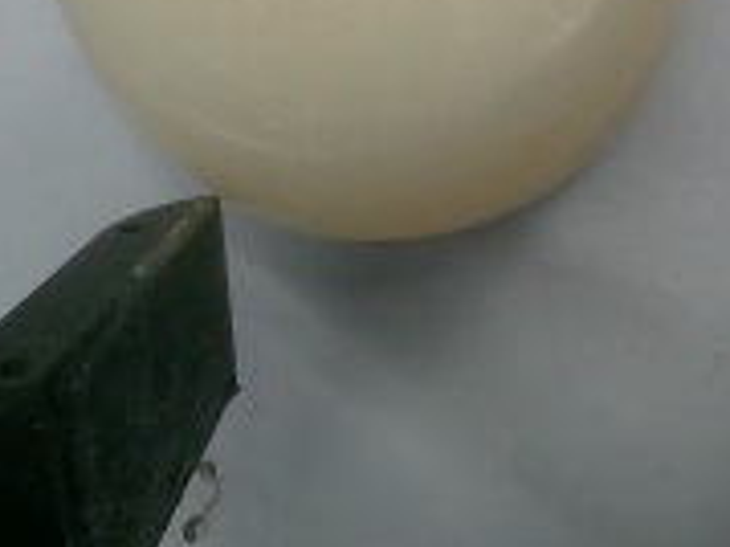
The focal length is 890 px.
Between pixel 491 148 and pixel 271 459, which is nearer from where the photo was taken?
pixel 491 148

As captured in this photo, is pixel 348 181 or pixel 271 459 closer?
pixel 348 181

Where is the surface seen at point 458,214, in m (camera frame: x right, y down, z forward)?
(0.009, -0.006, 0.086)

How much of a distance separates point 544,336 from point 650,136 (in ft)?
0.089

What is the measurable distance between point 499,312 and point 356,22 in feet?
0.140

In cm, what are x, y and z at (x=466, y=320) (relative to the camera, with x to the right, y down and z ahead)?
(1.3, 0.6, 10.8)

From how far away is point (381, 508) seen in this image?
109 millimetres

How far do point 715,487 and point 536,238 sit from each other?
3.5 centimetres

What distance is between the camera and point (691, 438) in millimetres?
99

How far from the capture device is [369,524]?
4.31 inches

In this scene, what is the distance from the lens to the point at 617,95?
82 millimetres

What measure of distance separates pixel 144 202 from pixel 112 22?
0.128ft

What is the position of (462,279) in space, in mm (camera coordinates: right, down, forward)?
(12, 1, 108)

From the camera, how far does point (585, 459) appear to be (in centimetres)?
10.2

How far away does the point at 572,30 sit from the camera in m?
0.075

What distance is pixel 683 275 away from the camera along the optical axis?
100 millimetres

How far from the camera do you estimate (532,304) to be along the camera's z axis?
0.105m

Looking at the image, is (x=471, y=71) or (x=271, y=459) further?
(x=271, y=459)

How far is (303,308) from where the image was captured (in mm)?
114
